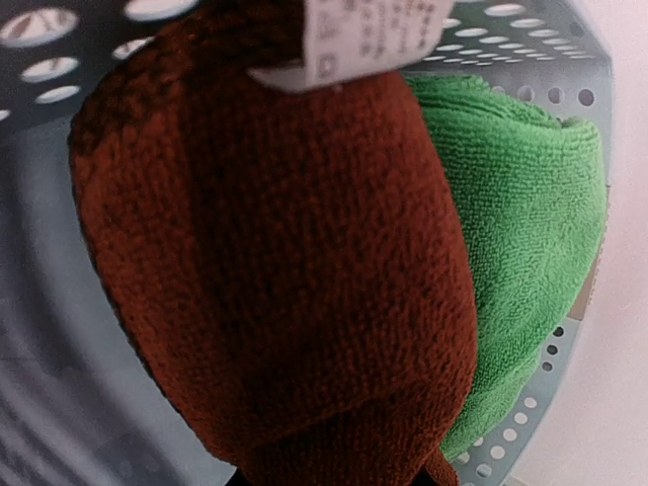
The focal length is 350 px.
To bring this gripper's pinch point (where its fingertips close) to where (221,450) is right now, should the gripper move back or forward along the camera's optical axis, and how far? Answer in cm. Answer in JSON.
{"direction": "back", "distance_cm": 3.5}

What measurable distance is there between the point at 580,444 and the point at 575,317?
0.397 feet

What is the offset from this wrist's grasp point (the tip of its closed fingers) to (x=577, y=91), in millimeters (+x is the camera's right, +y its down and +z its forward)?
(107, -116, 18)

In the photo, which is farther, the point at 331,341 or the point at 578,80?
the point at 578,80

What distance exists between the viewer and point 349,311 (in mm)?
48

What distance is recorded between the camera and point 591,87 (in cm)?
10.7

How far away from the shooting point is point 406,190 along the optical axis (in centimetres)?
4.6

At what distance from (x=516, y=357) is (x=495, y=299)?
0.025m

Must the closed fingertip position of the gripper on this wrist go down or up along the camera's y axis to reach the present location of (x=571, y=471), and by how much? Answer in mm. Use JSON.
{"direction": "down", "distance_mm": 134}

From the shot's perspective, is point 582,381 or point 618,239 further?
point 582,381

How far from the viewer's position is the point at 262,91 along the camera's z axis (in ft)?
0.129

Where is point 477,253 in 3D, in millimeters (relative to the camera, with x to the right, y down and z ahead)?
(35, 3, 75)

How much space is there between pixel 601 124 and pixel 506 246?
101 mm

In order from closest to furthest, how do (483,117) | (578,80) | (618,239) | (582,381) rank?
(483,117) < (578,80) < (618,239) < (582,381)

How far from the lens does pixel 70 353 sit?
0.075m

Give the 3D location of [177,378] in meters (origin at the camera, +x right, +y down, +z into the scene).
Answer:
(-0.026, 0.024, 0.053)

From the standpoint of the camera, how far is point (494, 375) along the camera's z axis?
0.287 feet

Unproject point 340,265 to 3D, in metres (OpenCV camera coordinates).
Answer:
(0.002, 0.003, 0.046)

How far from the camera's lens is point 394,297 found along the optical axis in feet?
0.158

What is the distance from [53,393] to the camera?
7.2cm

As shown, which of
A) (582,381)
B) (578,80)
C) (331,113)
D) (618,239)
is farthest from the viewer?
(582,381)

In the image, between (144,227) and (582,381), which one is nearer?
(144,227)

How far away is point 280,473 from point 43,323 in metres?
0.071

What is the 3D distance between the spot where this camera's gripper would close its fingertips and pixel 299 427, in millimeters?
47

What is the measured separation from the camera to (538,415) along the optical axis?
0.170 metres
